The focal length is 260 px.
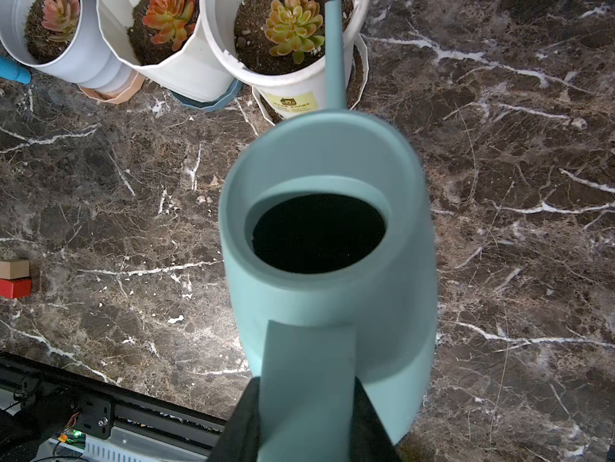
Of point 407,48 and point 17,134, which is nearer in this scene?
point 407,48

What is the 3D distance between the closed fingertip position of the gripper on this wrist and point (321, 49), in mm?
313

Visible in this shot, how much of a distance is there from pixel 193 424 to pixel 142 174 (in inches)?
15.99

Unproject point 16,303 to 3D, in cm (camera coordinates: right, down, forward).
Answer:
(-56.2, 13.1, 47.8)

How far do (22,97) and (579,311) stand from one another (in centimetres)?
94.5

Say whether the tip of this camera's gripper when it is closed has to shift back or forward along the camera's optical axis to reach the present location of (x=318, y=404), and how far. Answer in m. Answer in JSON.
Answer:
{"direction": "back", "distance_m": 0.026}

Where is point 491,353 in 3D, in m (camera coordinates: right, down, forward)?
(0.251, 0.157, 0.357)

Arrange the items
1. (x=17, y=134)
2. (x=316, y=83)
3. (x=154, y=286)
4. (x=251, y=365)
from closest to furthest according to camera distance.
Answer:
(x=251, y=365) → (x=316, y=83) → (x=154, y=286) → (x=17, y=134)

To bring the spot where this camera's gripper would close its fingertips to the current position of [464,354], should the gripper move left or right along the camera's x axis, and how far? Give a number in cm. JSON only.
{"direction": "right", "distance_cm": 22.0}

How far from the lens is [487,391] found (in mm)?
359

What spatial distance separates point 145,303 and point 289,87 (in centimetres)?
40.4

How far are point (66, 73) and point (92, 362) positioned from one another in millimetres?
440

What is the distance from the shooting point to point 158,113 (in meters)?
0.43

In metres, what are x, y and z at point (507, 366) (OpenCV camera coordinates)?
(0.270, 0.172, 0.354)

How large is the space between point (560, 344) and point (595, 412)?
0.298 ft

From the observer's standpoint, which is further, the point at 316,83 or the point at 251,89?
the point at 251,89

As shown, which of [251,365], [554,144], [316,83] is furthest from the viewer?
[554,144]

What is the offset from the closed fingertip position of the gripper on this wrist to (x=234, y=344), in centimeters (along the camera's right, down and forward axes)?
(-11.8, 12.0, 32.0)

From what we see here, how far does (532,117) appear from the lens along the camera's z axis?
13.67 inches

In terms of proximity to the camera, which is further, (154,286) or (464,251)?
(154,286)

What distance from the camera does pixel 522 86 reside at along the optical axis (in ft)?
1.14

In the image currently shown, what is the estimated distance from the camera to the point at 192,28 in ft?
1.04

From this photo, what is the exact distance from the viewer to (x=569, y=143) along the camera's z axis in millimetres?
341

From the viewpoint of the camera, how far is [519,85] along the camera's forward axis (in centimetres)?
34.9

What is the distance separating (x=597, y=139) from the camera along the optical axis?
1.106 feet

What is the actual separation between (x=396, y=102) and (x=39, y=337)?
736 millimetres

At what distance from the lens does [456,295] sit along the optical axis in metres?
0.36
